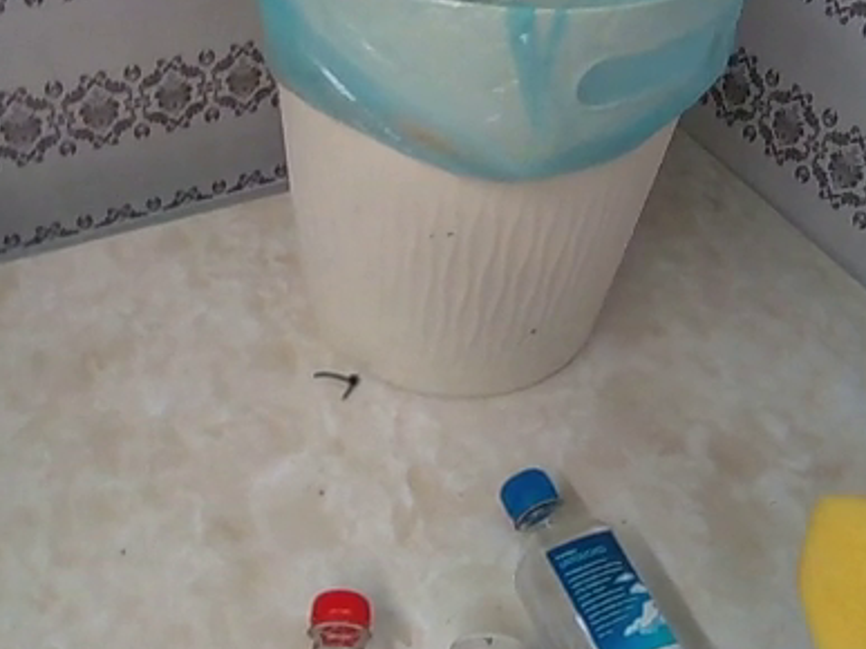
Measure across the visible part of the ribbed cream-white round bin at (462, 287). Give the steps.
Physical size ≈ 19.6 cm
Edges: (301, 237), (618, 265)
Apparent size = √((618 - 301)² + (265 - 237)²) = 318 px
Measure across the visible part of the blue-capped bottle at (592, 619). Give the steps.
Physical size ≈ 6.0 cm
Edges: (547, 647), (647, 587)
Apparent size = √((647 - 547)² + (647 - 587)²) = 117 px
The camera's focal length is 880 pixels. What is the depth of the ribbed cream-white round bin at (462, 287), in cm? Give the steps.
Depth = focal length × physical size / apparent size = 880 × 19.6 / 318 = 54.2 cm
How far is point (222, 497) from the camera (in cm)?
52.2
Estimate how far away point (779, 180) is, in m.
0.736
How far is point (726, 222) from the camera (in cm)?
72.8
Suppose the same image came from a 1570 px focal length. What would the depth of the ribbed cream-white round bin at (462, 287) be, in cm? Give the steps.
Depth = focal length × physical size / apparent size = 1570 × 19.6 / 318 = 96.8 cm
